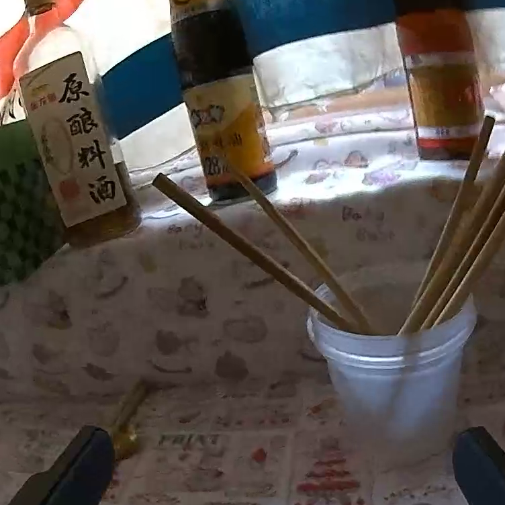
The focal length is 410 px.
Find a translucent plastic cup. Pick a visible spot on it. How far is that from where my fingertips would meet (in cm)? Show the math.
Where the fingertips would meet: pixel (288, 424), depth ≈ 12.9 cm
Translucent plastic cup: pixel (398, 386), depth ≈ 20.9 cm
Forward = object depth - fingertip depth = 20.9 - 12.9 = 8.0 cm
Right of the fingertips ≈ 5.9 cm
Down from the fingertips ≈ 0.3 cm
Total distance = √(forward² + right² + down²) = √(8.0² + 5.9² + 0.3²) = 9.9 cm
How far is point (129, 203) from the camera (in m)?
0.326
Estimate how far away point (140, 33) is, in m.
0.278
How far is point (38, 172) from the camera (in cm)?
31.9
